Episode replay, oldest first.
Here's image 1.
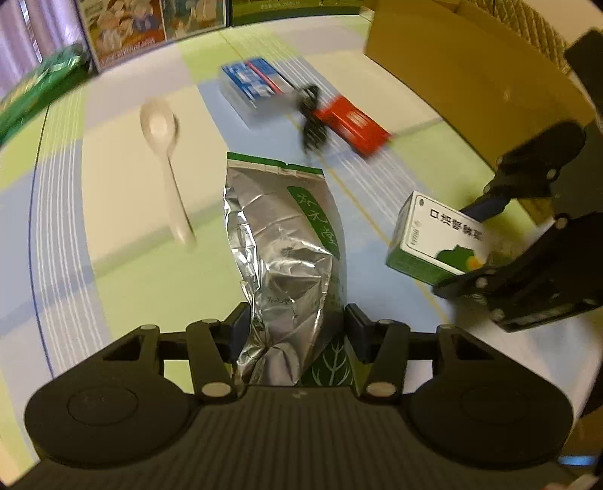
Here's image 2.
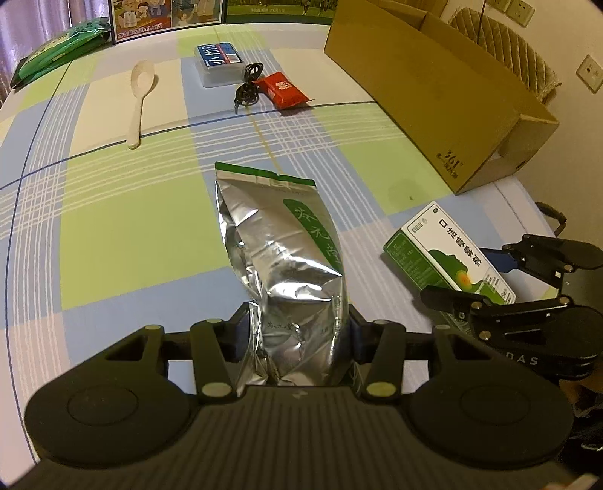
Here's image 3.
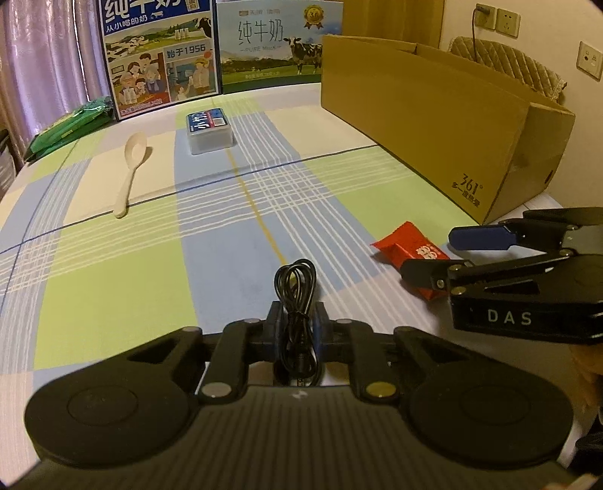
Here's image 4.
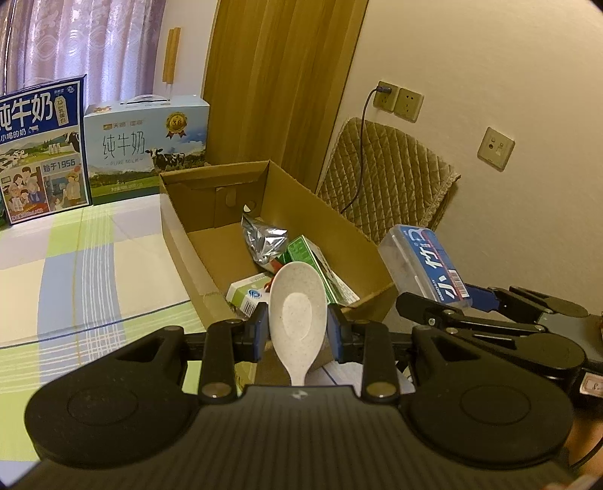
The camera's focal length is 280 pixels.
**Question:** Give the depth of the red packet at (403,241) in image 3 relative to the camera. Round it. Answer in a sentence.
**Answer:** Along the camera's viewing axis, the red packet at (403,241) in image 3 is 7 in out.

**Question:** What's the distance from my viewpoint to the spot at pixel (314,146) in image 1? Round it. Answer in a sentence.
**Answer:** The image puts the spot at pixel (314,146) in image 1 at a depth of 9 in.

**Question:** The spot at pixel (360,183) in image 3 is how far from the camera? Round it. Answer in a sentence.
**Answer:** The spot at pixel (360,183) in image 3 appears at a camera distance of 11 in.

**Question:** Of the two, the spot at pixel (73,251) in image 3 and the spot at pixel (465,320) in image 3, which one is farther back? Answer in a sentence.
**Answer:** Of the spot at pixel (73,251) in image 3 and the spot at pixel (465,320) in image 3, the more remote from the camera is the spot at pixel (73,251) in image 3.

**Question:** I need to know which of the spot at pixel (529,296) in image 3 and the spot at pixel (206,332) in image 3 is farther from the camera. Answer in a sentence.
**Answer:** As for the spot at pixel (529,296) in image 3 and the spot at pixel (206,332) in image 3, the farther away is the spot at pixel (206,332) in image 3.

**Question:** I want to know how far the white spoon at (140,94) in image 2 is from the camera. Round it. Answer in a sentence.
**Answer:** Looking through the camera, the white spoon at (140,94) in image 2 is about 11 in away.

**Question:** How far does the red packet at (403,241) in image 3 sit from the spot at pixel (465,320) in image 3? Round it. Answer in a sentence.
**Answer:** A string stretched from the spot at pixel (465,320) in image 3 to the red packet at (403,241) in image 3 would measure 4 in.

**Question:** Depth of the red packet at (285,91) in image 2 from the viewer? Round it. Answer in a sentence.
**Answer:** The red packet at (285,91) in image 2 sits 12 in from the camera.

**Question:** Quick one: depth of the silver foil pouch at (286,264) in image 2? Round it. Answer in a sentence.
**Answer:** Measured from the camera, the silver foil pouch at (286,264) in image 2 is 5 in away.

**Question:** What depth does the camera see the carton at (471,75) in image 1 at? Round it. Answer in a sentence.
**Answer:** The carton at (471,75) in image 1 sits 8 in from the camera.

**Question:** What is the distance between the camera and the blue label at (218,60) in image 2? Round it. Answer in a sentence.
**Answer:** The z-distance from the camera to the blue label at (218,60) in image 2 is 11 in.

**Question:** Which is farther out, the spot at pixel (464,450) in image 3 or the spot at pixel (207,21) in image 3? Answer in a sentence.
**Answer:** Comparing how far the spot at pixel (464,450) in image 3 and the spot at pixel (207,21) in image 3 are from the camera, the farther is the spot at pixel (207,21) in image 3.

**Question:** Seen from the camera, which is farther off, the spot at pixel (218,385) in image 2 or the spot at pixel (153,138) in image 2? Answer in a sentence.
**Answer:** Of the pair the spot at pixel (218,385) in image 2 and the spot at pixel (153,138) in image 2, the one farther out is the spot at pixel (153,138) in image 2.

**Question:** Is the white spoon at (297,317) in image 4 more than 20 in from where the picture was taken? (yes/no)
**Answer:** No.

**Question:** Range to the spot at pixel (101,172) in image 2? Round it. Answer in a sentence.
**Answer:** Seen from the camera, the spot at pixel (101,172) in image 2 lies at a depth of 9 in.

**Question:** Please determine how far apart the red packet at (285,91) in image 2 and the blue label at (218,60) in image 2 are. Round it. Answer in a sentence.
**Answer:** The blue label at (218,60) in image 2 lies at a distance from the red packet at (285,91) in image 2 of about 4 in.

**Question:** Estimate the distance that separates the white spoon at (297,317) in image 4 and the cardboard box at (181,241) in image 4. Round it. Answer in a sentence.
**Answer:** Going straight from the white spoon at (297,317) in image 4 to the cardboard box at (181,241) in image 4 covers 9 in.

